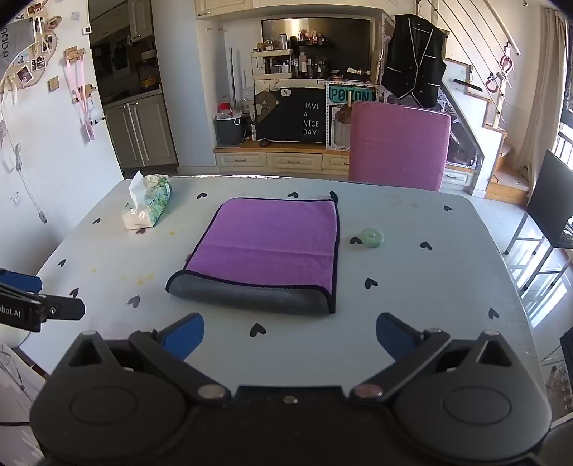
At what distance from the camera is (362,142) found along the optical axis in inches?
68.13

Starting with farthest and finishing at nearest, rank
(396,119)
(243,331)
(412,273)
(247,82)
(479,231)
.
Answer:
1. (247,82)
2. (396,119)
3. (479,231)
4. (412,273)
5. (243,331)

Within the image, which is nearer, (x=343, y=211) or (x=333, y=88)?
(x=343, y=211)

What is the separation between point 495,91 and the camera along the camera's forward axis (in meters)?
1.376

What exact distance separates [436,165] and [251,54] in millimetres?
1695

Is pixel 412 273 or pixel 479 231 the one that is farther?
pixel 479 231

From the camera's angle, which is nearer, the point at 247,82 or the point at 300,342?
the point at 300,342

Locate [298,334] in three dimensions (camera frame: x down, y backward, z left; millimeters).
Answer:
(132, -393, -9)

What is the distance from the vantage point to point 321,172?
2.218m

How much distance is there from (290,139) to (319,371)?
2.121 metres

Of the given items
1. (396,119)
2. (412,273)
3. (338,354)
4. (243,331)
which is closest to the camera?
(338,354)

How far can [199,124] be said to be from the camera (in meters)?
2.080

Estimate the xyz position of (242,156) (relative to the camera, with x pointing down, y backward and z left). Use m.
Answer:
(-0.812, -2.242, 0.443)

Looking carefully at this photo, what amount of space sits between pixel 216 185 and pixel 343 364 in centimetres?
60.1

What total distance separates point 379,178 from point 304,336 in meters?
1.736

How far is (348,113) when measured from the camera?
6.015 feet

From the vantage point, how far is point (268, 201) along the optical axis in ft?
2.154

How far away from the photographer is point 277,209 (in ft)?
2.057

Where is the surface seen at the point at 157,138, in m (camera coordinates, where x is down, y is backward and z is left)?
(-1.089, -2.250, 1.341)

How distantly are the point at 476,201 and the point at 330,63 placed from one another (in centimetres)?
178.2

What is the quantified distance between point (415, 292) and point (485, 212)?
2.071m

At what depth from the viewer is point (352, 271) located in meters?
0.483

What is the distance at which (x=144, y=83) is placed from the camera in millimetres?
1845
